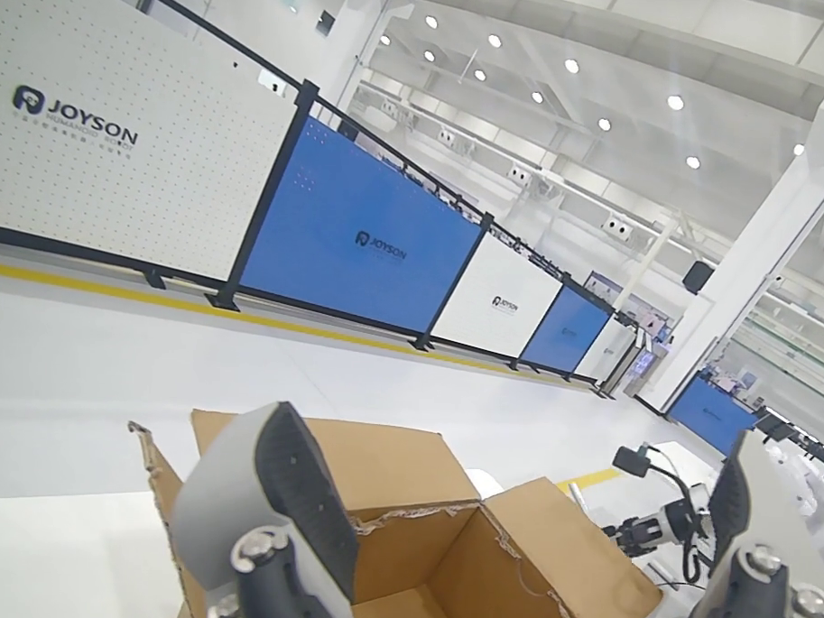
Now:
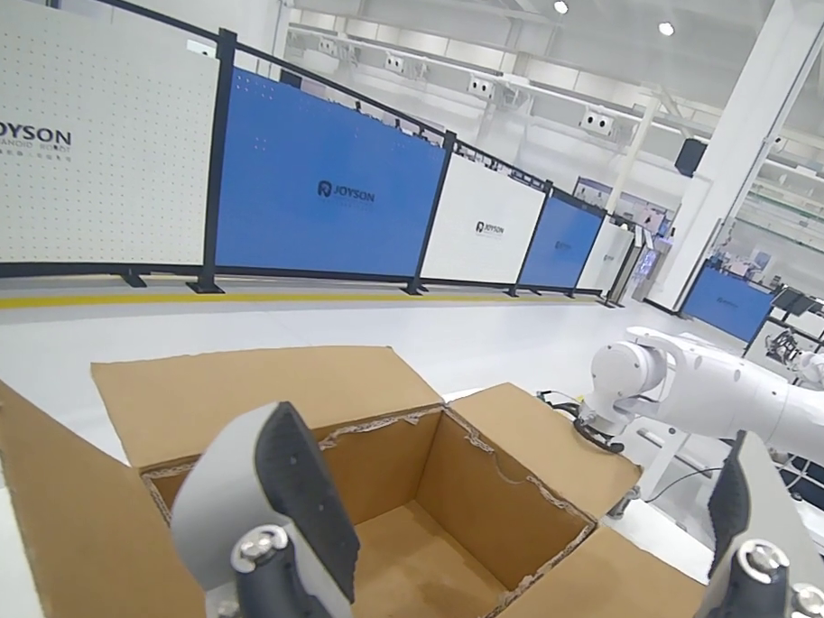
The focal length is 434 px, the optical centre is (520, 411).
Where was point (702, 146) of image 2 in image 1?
[709, 270]
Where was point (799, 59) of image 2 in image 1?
[807, 212]
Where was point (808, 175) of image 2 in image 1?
[800, 313]
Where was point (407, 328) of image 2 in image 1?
[408, 381]
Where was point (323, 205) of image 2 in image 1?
[358, 252]
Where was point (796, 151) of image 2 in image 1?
[792, 289]
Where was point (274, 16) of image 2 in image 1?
[348, 71]
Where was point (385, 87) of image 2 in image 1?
[433, 155]
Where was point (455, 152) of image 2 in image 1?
[489, 231]
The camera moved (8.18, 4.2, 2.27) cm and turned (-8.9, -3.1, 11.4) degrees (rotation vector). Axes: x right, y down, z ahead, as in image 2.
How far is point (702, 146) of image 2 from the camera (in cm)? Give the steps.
Same point in image 1: (709, 270)
Lens distortion: small
Corrected for the turn = (709, 270) rotated by (8.9, 3.1, -11.4) degrees = (711, 145)
Shift in x = 711 - 702 = 9 px, too small to triangulate
Estimated depth: about 652.6 cm
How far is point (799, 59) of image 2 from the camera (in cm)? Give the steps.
Same point in image 1: (807, 212)
Lens distortion: too large to triangulate
Estimated depth: about 516.0 cm
